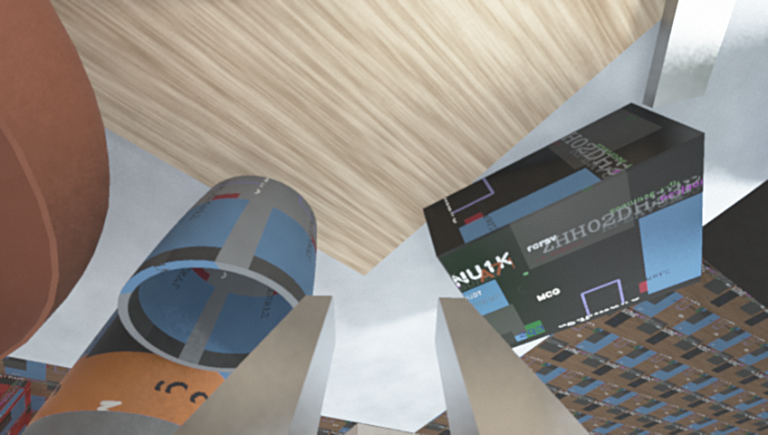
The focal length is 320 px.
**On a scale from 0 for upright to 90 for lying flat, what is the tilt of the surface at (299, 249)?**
approx. 2°

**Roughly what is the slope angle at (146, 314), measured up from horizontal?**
approx. 90°

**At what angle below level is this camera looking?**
approx. 54°

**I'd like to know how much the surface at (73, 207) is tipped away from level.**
approx. 89°

